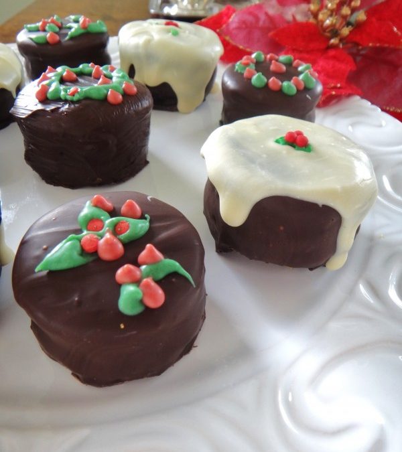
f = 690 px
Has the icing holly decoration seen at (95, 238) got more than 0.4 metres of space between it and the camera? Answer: No.
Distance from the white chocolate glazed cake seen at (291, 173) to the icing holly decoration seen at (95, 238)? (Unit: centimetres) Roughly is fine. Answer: Approximately 6 centimetres.
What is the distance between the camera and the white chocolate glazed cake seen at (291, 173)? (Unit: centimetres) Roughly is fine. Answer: Approximately 21 centimetres.
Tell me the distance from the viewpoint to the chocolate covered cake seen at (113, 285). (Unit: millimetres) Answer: Approximately 172 millimetres.
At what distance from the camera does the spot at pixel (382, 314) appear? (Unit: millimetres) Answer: Approximately 203 millimetres.
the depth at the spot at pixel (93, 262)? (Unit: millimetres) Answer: Approximately 176 millimetres.
